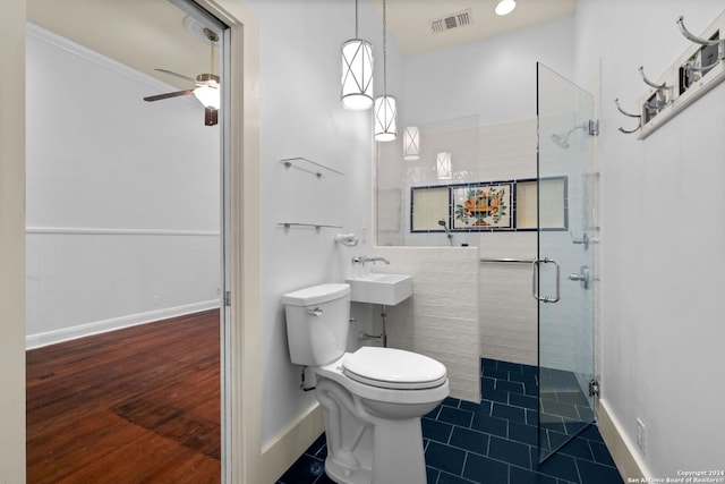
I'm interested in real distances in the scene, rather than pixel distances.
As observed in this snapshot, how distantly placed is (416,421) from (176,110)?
14.3ft

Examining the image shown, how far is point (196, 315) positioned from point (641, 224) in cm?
448

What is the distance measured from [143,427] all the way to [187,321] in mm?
2299

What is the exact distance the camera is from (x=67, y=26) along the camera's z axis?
2.75 metres

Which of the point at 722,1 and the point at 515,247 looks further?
the point at 515,247

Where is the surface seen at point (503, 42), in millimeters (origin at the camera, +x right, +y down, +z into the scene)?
(1247, -1762, 2930)

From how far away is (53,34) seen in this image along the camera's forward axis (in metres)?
2.90

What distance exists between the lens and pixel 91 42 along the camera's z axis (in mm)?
3020

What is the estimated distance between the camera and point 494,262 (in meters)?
2.85

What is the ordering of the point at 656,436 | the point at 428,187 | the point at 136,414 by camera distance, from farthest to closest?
the point at 428,187
the point at 136,414
the point at 656,436

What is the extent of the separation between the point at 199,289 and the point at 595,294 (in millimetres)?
4340

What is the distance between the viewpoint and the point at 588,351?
204 centimetres

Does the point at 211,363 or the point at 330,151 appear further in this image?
the point at 211,363

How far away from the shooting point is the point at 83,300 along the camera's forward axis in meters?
3.21

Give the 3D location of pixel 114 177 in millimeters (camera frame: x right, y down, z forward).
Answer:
(-2659, -694, 3561)

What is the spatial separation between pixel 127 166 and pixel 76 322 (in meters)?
1.69

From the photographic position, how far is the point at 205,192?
4.51 metres

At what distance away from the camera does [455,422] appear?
197 cm

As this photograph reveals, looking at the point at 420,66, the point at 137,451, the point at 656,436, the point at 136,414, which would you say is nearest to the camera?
the point at 656,436

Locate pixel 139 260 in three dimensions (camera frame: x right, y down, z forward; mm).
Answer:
(-2537, 207, 3777)

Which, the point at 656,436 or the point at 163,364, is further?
the point at 163,364

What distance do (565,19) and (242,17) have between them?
2733 mm

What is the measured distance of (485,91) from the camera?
9.80ft
